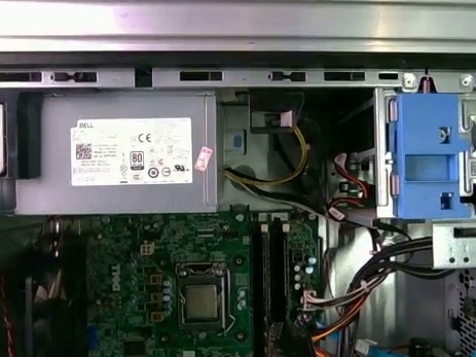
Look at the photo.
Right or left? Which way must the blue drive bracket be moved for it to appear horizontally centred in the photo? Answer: left
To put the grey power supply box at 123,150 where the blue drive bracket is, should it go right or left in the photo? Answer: right
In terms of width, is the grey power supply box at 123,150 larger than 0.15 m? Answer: no
